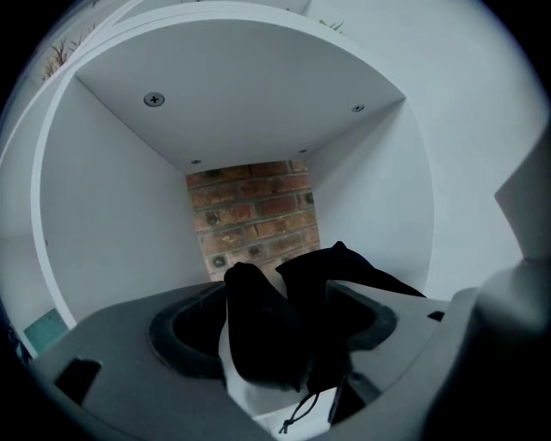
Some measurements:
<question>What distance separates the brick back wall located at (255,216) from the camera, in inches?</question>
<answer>Its depth is about 13.4 in.</answer>
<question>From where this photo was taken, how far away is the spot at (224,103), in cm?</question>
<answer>Its depth is about 8.0 cm.</answer>
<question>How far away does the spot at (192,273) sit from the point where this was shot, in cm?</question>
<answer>It's roughly 14.4 cm from the lens.</answer>
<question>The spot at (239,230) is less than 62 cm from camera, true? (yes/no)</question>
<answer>yes</answer>
